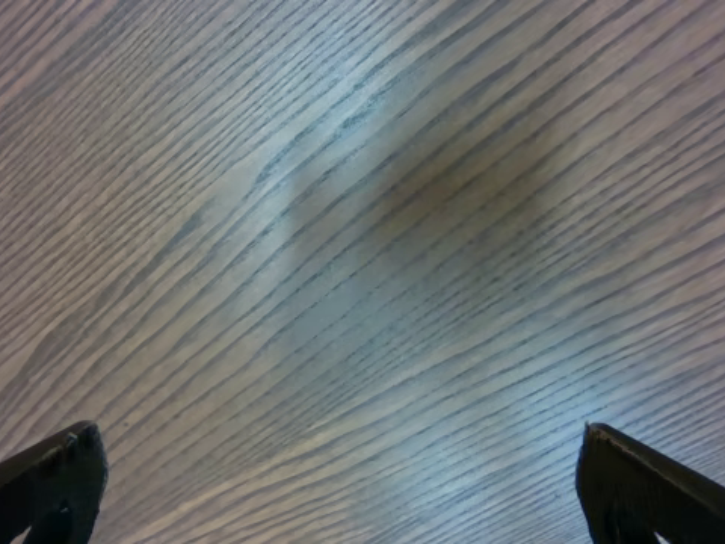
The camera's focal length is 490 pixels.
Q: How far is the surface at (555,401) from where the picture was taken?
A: around 23.7cm
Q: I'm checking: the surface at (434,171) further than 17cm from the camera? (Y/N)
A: Y
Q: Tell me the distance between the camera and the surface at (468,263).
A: around 22.1cm
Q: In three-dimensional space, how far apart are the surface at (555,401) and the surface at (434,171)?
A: around 12.3cm
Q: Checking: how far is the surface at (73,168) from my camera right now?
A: around 22.2cm
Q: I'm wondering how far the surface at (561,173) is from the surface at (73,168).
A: around 21.9cm
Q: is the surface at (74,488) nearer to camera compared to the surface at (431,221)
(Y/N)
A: Y
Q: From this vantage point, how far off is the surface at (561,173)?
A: around 20.8cm
